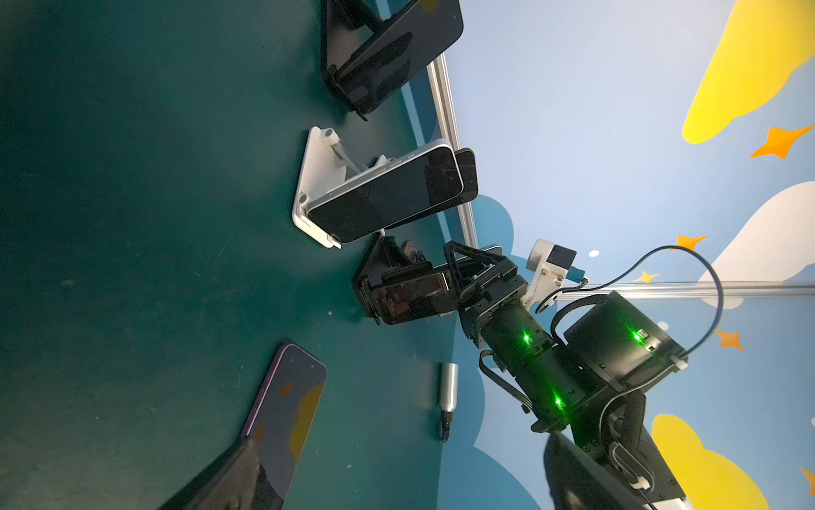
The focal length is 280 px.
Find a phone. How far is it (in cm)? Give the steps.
Pixel: (397, 190)
Endpoints: (318, 225), (457, 163)
Apparent size = √((457 − 318)² + (225 − 163)²) = 152 px
Actual size ≈ 14.5 cm
Distance = focal length × actual size / apparent size = 280 × 14.5 / 152 = 26.7 cm
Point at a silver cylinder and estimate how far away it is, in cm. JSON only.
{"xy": [448, 385], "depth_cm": 74.7}
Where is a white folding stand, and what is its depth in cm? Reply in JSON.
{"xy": [327, 158], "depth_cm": 30.6}
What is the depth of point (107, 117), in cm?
15.3
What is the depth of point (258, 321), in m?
0.238
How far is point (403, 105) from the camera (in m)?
0.546
